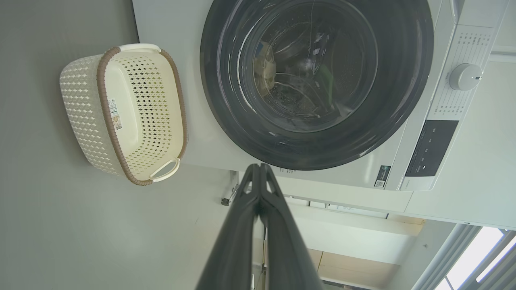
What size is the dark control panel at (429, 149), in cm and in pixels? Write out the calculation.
True size: about 14.4 cm
Opposite edges: (419, 176), (442, 120)
Apparent size = sqrt((442 - 419)^2 + (176 - 120)^2) = 61 px
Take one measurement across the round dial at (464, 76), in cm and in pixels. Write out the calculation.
True size: about 5.4 cm
Opposite edges: (462, 90), (467, 63)
Apparent size = sqrt((467 - 462)^2 + (90 - 63)^2) = 27 px
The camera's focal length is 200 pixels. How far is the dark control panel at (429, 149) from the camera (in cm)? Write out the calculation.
Distance = focal length * true size / apparent size = 200 * 14.4 / 61 = 47.2 cm
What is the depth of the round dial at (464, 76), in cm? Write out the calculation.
Distance = focal length * true size / apparent size = 200 * 5.4 / 27 = 40.0 cm
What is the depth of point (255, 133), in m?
0.483
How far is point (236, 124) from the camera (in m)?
0.474
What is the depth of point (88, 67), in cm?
29.3
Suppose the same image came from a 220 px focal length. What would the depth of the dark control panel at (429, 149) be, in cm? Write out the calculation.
Distance = focal length * true size / apparent size = 220 * 14.4 / 61 = 51.9 cm
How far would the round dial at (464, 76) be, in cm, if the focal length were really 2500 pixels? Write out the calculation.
Distance = focal length * true size / apparent size = 2500 * 5.4 / 27 = 500.0 cm
